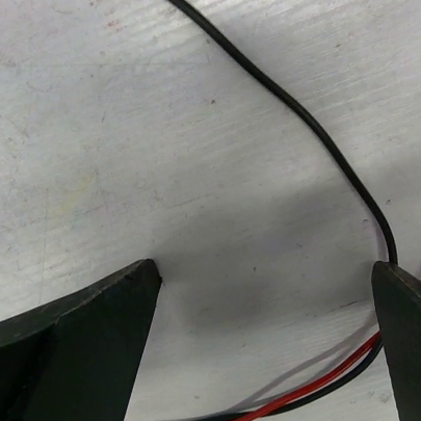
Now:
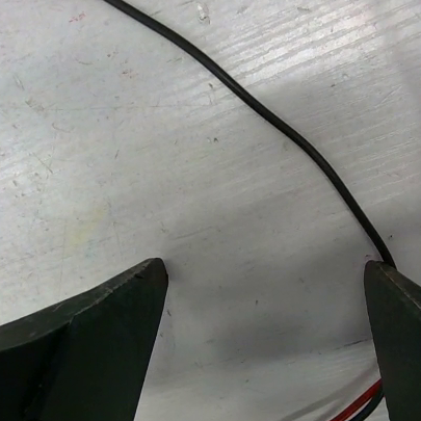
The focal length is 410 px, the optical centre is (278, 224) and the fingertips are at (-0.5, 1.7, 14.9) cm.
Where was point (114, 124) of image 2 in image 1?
[100, 83]
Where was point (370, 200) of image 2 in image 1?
[369, 165]
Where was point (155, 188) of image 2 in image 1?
[147, 154]
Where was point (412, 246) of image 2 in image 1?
[412, 211]
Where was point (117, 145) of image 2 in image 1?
[104, 107]
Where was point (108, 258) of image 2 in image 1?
[97, 229]
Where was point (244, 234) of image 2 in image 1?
[243, 201]
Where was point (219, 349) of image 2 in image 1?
[215, 317]
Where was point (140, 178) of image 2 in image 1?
[131, 143]
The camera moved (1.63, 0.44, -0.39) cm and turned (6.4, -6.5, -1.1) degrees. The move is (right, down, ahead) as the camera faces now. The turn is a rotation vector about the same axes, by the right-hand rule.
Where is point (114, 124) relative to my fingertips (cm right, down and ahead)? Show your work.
In image 1: (100, 83)
Lens distortion: small
Corrected for the turn = (100, 83) rotated by (-6.4, 6.5, 1.1) degrees = (159, 134)
Disparity in x = 159 - 114 = 45 px
Pixels from centre = 159 - 278 = -119 px
Depth = (focal length * move right - pixels from centre * move ahead) / disparity = (410 * 1.63 - (-119) * (-0.39)) / 45 = (668.3 - 46.41) / 45 = 621.89 / 45 = 13.8 cm
Right of the camera = (x - centre x) * depth / focal length = (114 - 278) * 13.8 / 410 = -5.5 cm
Down from the camera = (y - centre y) * depth / focal length = (124 - 224) * 13.8 / 410 = -3.4 cm
From the fingertips = (right, down, depth) - fingertips = (-5.5, -3.4, 13.8) - (-0.5, 1.7, 14.9) = (-5.0, -5.1, -1.1) cm
Between the fingers? no
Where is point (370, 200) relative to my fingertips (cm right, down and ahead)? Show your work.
In image 1: (369, 165)
Lens distortion: small
Corrected for the turn = (369, 165) rotated by (-6.4, 6.5, 1.1) degrees = (419, 212)
Disparity in x = 419 - 370 = 49 px
Pixels from centre = 419 - 278 = 141 px
Depth = (focal length * move right - pixels from centre * move ahead) / disparity = (410 * 1.63 - 141 * (-0.39)) / 49 = (668.3 - (-54.99)) / 49 = 723.29 / 49 = 14.8 cm
Right of the camera = (x - centre x) * depth / focal length = (370 - 278) * 14.8 / 410 = 3.3 cm
Down from the camera = (y - centre y) * depth / focal length = (200 - 224) * 14.8 / 410 = -0.9 cm
From the fingertips = (right, down, depth) - fingertips = (3.3, -0.9, 14.8) - (-0.5, 1.7, 14.9) = (3.8, -2.6, -0.1) cm
Between the fingers? no
